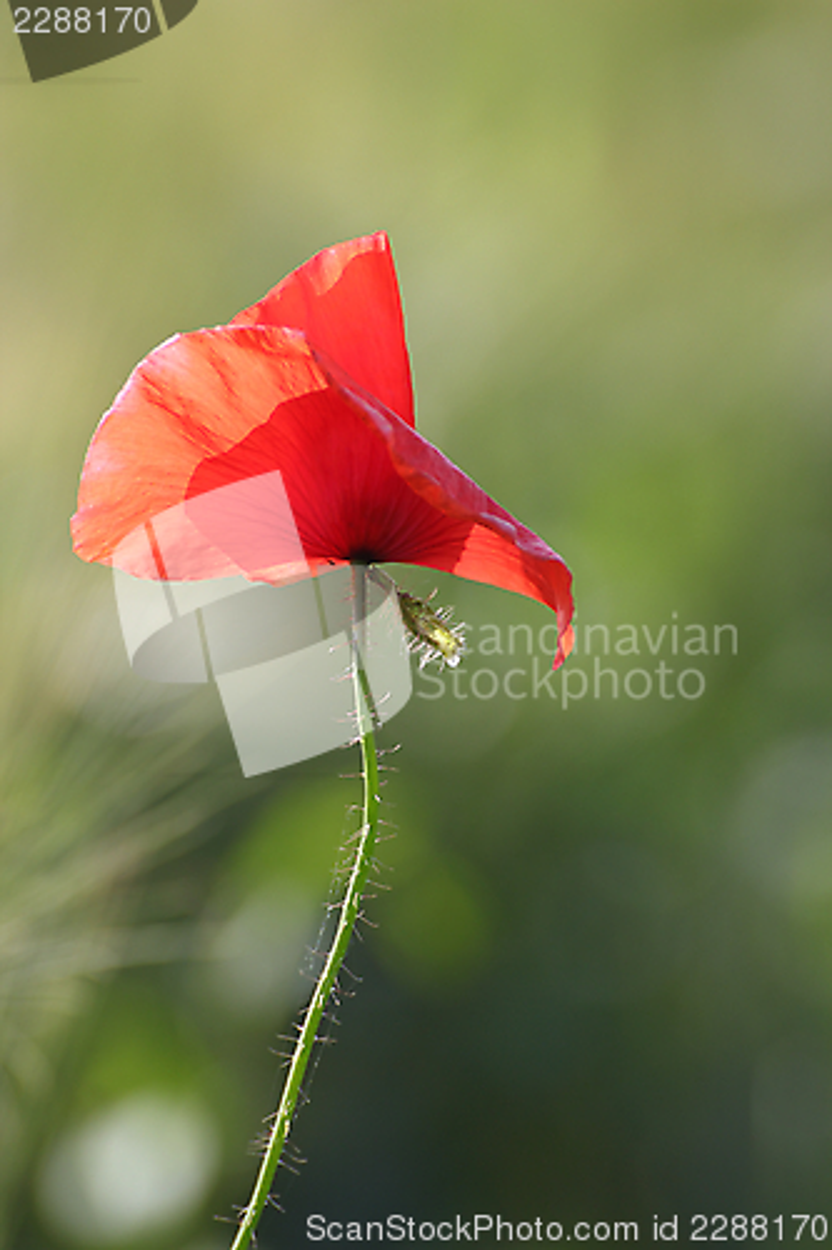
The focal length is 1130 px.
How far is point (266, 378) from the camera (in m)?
0.14
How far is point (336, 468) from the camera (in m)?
0.15
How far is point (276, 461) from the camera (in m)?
0.15
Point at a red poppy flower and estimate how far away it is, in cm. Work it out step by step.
Position in the image: (298, 453)
Endpoints: (103, 418), (563, 563)
Size in the image = √((563 − 103)² + (563 − 418)²) = 482 px
Real size ≈ 6.6 cm
Distance from the camera = focal length × real size ÷ size in the image = 1130 × 6.6 ÷ 482 = 15.5 cm
